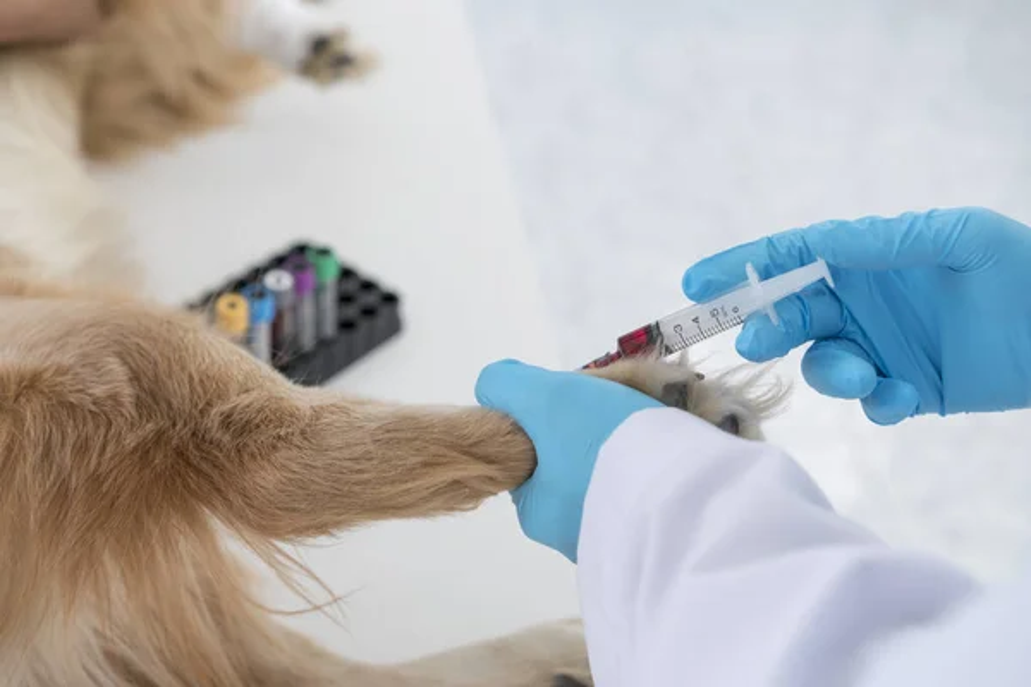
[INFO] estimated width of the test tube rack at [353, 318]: 76 mm
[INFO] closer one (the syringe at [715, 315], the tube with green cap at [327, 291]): the syringe
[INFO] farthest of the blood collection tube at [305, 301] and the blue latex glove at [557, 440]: the blood collection tube
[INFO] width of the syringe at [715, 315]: 15 mm
